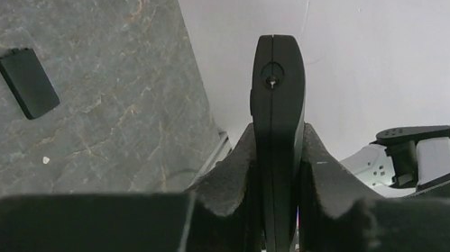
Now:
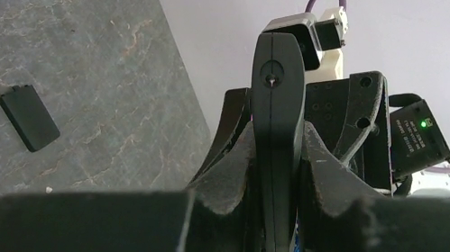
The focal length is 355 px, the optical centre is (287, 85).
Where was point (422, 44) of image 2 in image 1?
[433, 36]
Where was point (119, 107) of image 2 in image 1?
[121, 76]
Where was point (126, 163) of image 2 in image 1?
[125, 134]
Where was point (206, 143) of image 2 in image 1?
[205, 116]
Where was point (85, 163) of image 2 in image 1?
[83, 133]
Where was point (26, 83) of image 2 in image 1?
[26, 46]
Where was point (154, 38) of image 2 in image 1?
[160, 4]
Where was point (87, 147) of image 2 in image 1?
[87, 116]
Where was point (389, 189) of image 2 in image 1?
moved
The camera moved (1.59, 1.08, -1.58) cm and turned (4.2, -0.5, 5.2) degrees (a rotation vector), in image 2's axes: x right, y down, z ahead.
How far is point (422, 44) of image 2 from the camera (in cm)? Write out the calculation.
Match in image 1: (433, 36)
Lens distortion: small
With the camera's turn undone = (433, 36) rotated by (-4.2, 0.5, -5.2) degrees = (431, 49)
Disparity in x = 431 - 422 = 9 px, too small to triangulate
Depth ≈ 79.4 cm
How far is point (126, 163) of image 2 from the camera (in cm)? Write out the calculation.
Match in image 1: (125, 134)
Lens distortion: small
With the camera's turn undone = (125, 134) rotated by (-4.2, 0.5, -5.2) degrees = (133, 175)
Disparity in y = 175 - 163 = 12 px
Pixels from centre = 175 - 85 = 90 px
Depth = (focal length × move down - pixels from centre × move ahead) / disparity = (355 × 1.08 - 90 × (-1.58)) / 12 = (383.4 - (-142.2)) / 12 = 525.6 / 12 = 43.8 cm
